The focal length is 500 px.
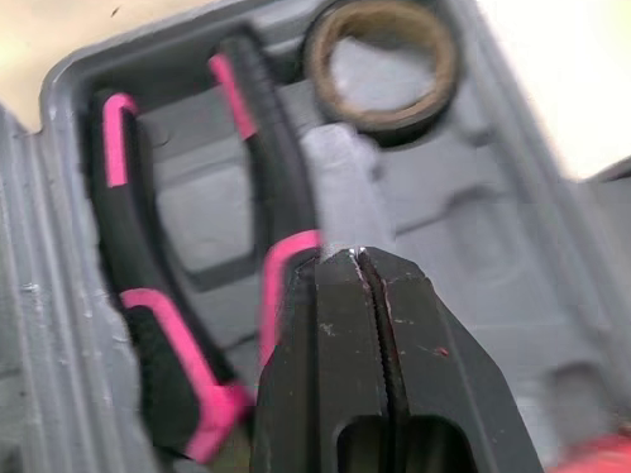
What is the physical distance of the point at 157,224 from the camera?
13.2cm

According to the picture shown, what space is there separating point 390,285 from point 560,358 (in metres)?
0.06

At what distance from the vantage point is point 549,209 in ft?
0.38

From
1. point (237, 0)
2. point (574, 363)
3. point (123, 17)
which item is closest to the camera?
point (574, 363)

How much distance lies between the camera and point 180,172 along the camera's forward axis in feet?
0.45

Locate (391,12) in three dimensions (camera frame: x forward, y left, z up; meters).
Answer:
(0.133, -0.021, 0.061)

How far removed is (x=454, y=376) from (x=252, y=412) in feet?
0.22

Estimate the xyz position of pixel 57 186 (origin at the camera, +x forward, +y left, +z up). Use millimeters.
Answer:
(130, 67, 13)

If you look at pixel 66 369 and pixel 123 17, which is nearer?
pixel 66 369

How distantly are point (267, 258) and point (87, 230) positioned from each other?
0.05 meters

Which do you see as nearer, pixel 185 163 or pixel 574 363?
pixel 574 363

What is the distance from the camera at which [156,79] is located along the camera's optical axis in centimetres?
13.9

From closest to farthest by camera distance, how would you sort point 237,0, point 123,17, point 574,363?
point 574,363 < point 237,0 < point 123,17

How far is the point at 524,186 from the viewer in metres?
0.12

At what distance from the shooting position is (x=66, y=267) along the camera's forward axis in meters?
0.12

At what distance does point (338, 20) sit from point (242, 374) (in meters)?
0.10

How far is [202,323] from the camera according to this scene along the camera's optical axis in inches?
4.99

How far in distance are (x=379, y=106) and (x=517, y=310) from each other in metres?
0.06

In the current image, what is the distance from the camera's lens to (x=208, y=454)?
0.11m

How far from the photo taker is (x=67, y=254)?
126 millimetres

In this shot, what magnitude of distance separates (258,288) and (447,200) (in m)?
0.05

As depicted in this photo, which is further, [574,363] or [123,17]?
[123,17]

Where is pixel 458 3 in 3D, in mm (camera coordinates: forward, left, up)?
(128, -38, 61)
